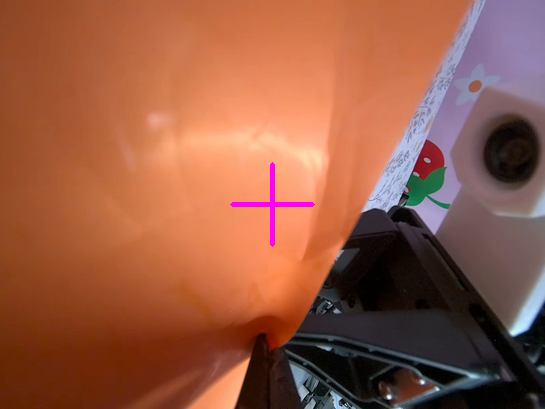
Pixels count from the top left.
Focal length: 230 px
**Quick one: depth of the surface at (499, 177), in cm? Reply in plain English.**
7 centimeters from the camera.

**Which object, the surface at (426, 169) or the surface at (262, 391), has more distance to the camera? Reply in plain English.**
The surface at (426, 169), by depth.

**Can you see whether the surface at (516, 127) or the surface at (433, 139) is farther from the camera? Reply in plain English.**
The surface at (433, 139) is the farther one.

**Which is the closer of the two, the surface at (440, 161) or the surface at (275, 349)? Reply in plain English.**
It looks like the surface at (275, 349) is nearer.

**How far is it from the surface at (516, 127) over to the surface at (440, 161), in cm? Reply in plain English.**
My estimate is 50 centimeters.

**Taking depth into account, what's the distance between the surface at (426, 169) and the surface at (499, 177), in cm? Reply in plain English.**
~51 centimeters

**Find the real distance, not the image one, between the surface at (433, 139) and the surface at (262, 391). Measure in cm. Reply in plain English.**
About 55 centimeters apart.

